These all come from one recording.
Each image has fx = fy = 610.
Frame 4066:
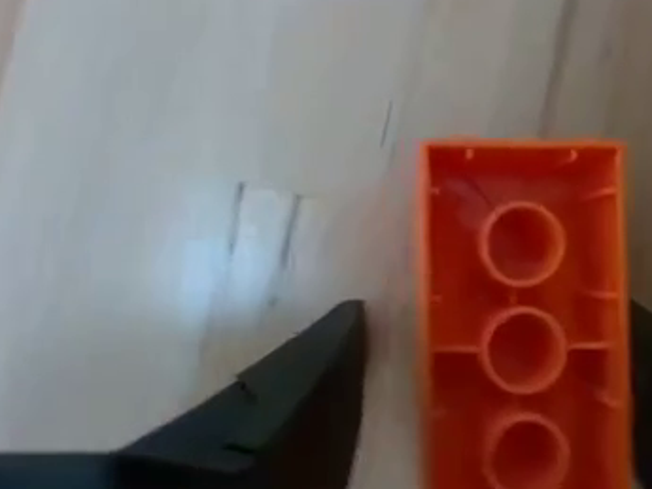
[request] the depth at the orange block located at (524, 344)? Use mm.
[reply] 86 millimeters.
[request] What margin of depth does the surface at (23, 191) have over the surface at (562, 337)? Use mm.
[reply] 34 millimeters.
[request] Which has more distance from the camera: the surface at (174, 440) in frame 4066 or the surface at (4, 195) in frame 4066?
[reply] The surface at (4, 195) in frame 4066.
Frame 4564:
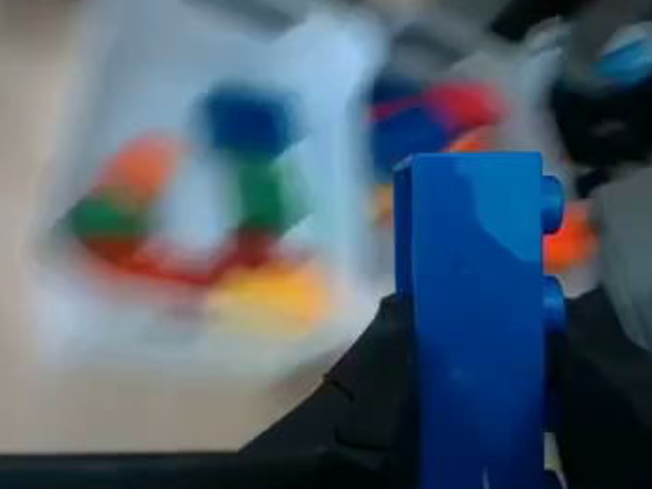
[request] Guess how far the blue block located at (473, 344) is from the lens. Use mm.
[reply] 87 millimeters.
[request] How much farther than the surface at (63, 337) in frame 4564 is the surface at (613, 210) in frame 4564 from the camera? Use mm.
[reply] 1955 millimeters.
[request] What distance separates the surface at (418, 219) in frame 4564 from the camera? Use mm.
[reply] 88 millimeters.
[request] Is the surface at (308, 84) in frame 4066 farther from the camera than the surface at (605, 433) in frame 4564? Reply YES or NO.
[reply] YES.
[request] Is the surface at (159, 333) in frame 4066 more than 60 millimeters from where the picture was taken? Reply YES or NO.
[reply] YES.
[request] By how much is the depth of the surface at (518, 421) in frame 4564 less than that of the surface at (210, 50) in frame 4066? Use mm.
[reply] 30 millimeters.
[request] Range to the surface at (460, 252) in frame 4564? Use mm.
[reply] 87 millimeters.
